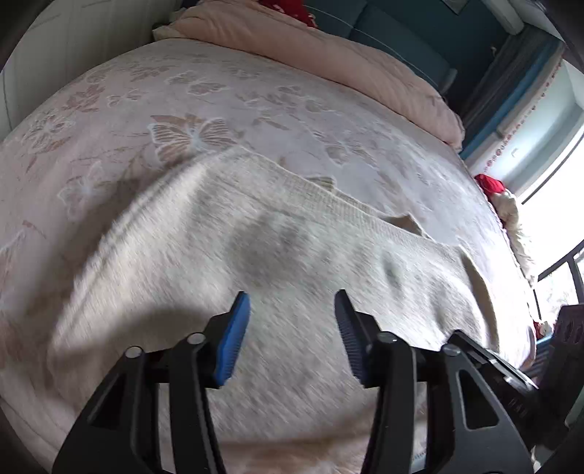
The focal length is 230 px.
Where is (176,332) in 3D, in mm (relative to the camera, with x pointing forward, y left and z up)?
(123, 74, -61)

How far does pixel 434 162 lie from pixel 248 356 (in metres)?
0.867

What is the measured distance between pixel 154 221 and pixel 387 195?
0.332 m

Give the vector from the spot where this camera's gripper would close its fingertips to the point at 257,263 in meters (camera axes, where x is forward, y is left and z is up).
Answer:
(0.048, 0.026, 0.015)

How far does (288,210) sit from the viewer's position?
222 mm

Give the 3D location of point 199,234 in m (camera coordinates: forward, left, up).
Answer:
(0.171, 0.073, 0.003)

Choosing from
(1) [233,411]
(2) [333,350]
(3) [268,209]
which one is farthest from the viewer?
(3) [268,209]

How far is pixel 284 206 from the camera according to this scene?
0.223 meters

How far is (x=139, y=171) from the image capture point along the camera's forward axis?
0.189m

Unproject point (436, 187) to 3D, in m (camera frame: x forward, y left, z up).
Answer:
(0.515, -0.405, 0.143)

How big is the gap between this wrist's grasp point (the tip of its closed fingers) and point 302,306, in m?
0.046

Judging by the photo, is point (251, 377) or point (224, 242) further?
point (224, 242)

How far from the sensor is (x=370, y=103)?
0.732m

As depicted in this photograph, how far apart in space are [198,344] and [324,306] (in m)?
0.127

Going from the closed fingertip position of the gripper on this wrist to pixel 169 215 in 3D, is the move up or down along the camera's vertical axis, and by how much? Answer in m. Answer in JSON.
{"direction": "up", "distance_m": 0.054}

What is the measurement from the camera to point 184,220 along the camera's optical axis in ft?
0.556

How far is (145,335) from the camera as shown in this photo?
0.372 feet

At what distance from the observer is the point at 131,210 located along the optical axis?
0.475 ft

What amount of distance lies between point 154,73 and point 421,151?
832 mm

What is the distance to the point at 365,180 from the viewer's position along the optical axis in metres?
0.338

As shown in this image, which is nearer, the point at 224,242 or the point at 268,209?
the point at 224,242

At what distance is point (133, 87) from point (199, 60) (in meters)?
0.246

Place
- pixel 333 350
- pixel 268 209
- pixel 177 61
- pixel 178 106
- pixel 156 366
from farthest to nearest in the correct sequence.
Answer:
pixel 177 61, pixel 178 106, pixel 268 209, pixel 333 350, pixel 156 366

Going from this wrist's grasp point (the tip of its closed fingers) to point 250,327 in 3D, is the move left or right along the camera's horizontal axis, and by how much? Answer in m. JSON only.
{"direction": "left", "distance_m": 0.027}

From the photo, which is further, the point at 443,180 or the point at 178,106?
the point at 443,180

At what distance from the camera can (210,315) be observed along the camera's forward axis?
0.139m

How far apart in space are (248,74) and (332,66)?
46.9 cm
